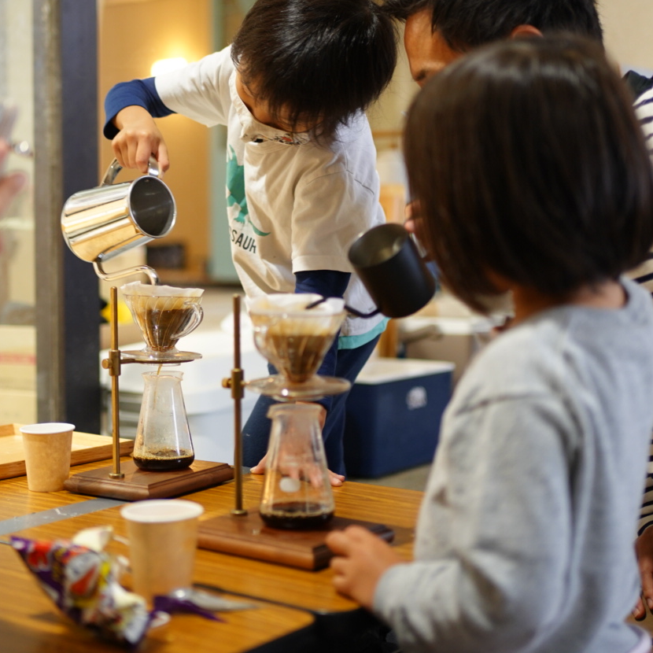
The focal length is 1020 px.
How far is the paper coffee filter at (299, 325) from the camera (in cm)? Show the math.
Opposite edges: (266, 323), (342, 324)
Actual span ≈ 7.9 cm
Span in the image = √((342 - 266)² + (324 - 323)²) = 76 px
Depth = focal length · actual span / span in the image = 1020 · 7.9 / 76 = 106.0 cm
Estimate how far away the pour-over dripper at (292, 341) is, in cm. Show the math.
Opposite edges: (298, 293), (298, 401)
Actual span ≈ 11.3 cm
Span in the image = 401 - 293 = 108 px
Depth = focal length · actual span / span in the image = 1020 · 11.3 / 108 = 106.7 cm
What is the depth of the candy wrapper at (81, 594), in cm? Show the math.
Opposite edges: (11, 537), (137, 645)
Actual span ≈ 13.5 cm
Span in the image = √((137 - 11)² + (645 - 537)²) = 166 px
Depth = focal length · actual span / span in the image = 1020 · 13.5 / 166 = 83.0 cm
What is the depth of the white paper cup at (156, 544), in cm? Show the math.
Opposite edges: (149, 499), (149, 601)
Actual span ≈ 9.0 cm
Span in the image = 601 - 499 = 102 px
Depth = focal length · actual span / span in the image = 1020 · 9.0 / 102 = 90.0 cm
